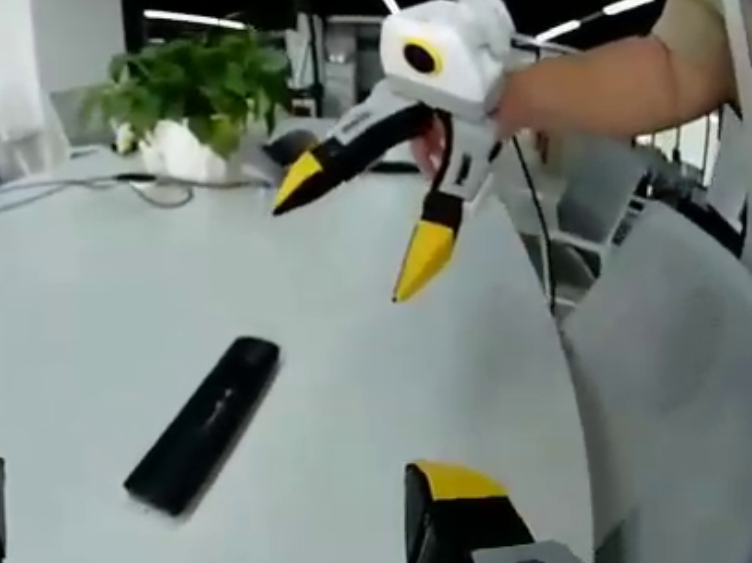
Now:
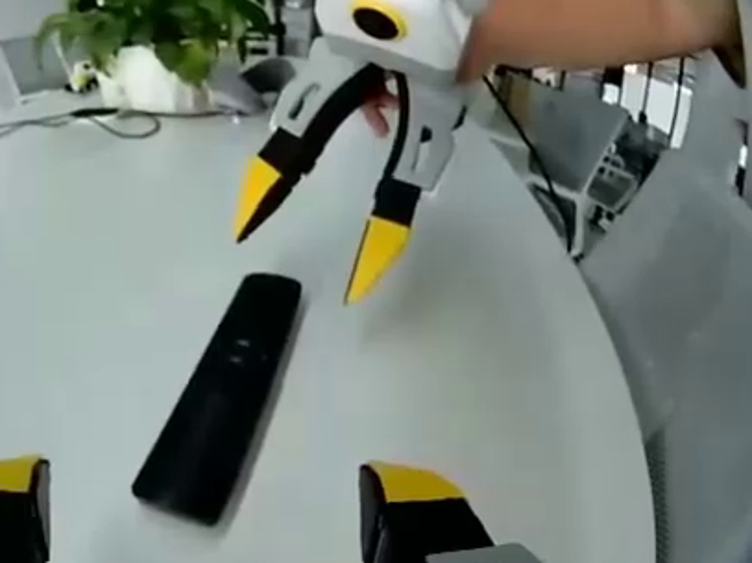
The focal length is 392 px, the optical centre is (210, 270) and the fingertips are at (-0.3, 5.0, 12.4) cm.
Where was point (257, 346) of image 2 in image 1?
[235, 392]
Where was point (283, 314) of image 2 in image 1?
[263, 370]
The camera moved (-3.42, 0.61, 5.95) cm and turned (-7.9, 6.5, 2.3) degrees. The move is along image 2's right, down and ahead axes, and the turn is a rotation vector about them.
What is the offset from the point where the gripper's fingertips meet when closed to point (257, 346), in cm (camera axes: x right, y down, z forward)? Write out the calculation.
In image 1: (235, 392)
Lens distortion: small
With the camera's turn undone = (235, 392) rotated by (7.9, -6.5, -2.3) degrees = (194, 334)
Parallax in x = 194 - 257 = -63 px
Pixels from centre = 194 - 210 = -16 px
Depth = (focal length * move right - pixels from centre * move ahead) / parallax = (392 * (-3.42) - (-16) * 5.95) / (-63) = (-1340.64 - (-95.2)) / (-63) = -1245.44 / (-63) = 19.8 cm
Right of the camera = (x - centre x) * depth / focal length = (257 - 210) * 19.8 / 392 = 2.4 cm
Down from the camera = (y - centre y) * depth / focal length = (346 - 270) * 19.8 / 392 = 3.8 cm
Offset = (right, down, depth) - fingertips = (2.4, 3.8, 19.8) - (-0.3, 5.0, 12.4) = (2.7, -1.2, 7.4) cm
Would the fingertips close on that exact spot? no
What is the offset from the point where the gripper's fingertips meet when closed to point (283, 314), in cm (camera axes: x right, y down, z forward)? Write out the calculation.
In image 1: (263, 370)
Lens distortion: small
With the camera's turn undone = (263, 370) rotated by (7.9, -6.5, -2.3) degrees = (220, 312)
Parallax in x = 220 - 283 = -63 px
Pixels from centre = 220 - 210 = 10 px
Depth = (focal length * move right - pixels from centre * move ahead) / parallax = (392 * (-3.42) - 10 * 5.95) / (-63) = (-1340.64 - 59.5) / (-63) = -1400.14 / (-63) = 22.2 cm
Right of the camera = (x - centre x) * depth / focal length = (283 - 210) * 22.2 / 392 = 4.1 cm
Down from the camera = (y - centre y) * depth / focal length = (314 - 270) * 22.2 / 392 = 2.5 cm
Offset = (right, down, depth) - fingertips = (4.1, 2.5, 22.2) - (-0.3, 5.0, 12.4) = (4.4, -2.5, 9.8) cm
Would the fingertips close on that exact spot? no
